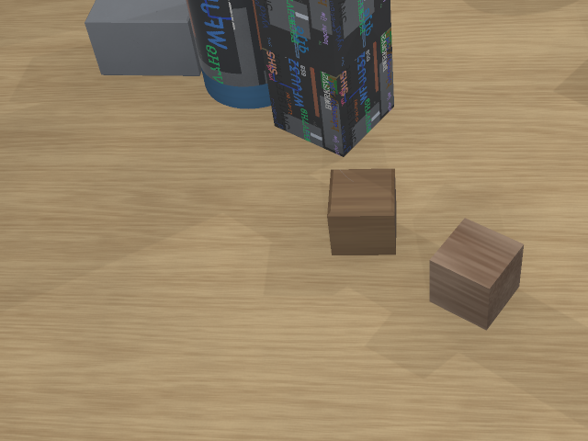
I'd like the distance from the camera to the block near 362,211. No need to be exact. Reply in plain English.
Somewhere near 16in.
Say the depth of point 241,106. No need to be exact. Reply in plain English.
Roughly 19in.
How far away from the viewer does point 348,6 sit? No need to be exact. Reply in plain English.
I'd say 16in.
Need depth of point 255,39 from the camera. No need to be exact. Reply in plain English.
The depth is 18in.
In this picture, how far from the camera is point 369,229? No need to be exact. Reply in plain English.
Point 369,229 sits about 16in away.
How much is the distance from point 348,6 to the block near 362,211? No need to be exact. Reply in plain English.
Best guess: 4in.
